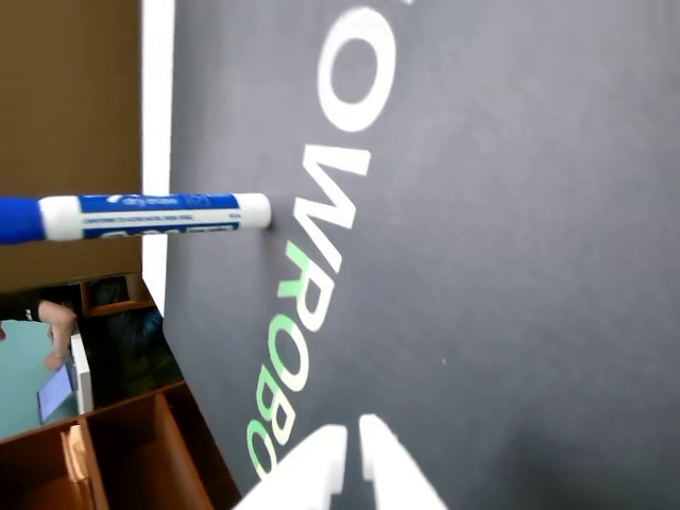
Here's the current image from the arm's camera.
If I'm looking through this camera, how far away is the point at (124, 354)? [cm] 180.3 centimeters
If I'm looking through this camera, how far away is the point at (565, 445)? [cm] 9.4 centimeters
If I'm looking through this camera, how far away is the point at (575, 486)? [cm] 9.3 centimeters
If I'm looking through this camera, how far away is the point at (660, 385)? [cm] 7.8 centimeters
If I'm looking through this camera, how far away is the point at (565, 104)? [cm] 8.4 centimeters
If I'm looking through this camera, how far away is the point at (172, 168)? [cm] 29.5 centimeters
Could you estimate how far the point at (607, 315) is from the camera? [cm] 8.4 centimeters
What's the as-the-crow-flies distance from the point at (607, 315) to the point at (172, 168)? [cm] 29.9 centimeters
